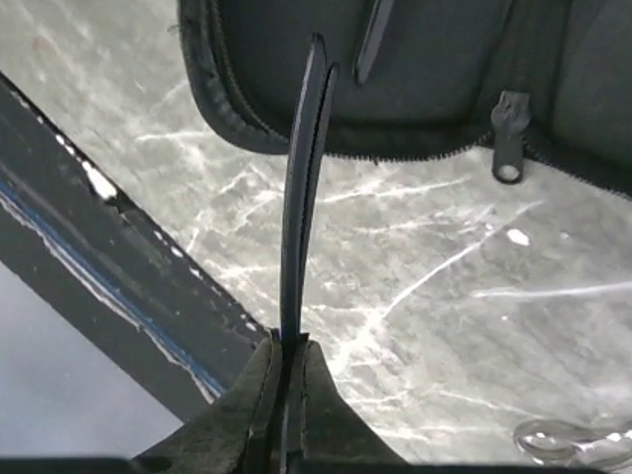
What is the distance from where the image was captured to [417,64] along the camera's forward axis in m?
0.19

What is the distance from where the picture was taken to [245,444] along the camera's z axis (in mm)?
81

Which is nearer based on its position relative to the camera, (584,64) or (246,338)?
(584,64)

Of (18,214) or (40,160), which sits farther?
(18,214)

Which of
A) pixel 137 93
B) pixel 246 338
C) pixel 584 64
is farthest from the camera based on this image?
pixel 246 338

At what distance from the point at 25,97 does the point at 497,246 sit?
0.707 feet

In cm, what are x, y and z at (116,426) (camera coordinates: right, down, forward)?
(-14.3, 13.5, 41.6)

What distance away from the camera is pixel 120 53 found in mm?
237

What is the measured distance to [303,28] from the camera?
194 millimetres

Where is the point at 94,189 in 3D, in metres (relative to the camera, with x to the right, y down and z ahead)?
(-0.105, -0.023, 0.286)

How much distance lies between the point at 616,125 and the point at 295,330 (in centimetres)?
11.4

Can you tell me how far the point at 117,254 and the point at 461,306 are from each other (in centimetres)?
17.6

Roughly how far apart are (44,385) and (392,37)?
365mm

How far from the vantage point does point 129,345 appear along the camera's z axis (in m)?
0.35

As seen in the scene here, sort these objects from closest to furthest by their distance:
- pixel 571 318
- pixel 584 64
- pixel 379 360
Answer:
pixel 584 64 < pixel 571 318 < pixel 379 360

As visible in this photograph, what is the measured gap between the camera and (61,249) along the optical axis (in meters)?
0.32

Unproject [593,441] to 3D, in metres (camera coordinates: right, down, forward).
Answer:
(0.118, 0.087, 0.249)

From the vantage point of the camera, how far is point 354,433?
85 mm

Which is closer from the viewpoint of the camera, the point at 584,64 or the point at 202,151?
the point at 584,64

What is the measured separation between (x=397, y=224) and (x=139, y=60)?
0.12 meters

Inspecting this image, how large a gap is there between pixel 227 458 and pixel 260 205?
182mm

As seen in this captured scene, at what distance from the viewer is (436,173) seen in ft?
0.69

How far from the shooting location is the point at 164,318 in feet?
1.05
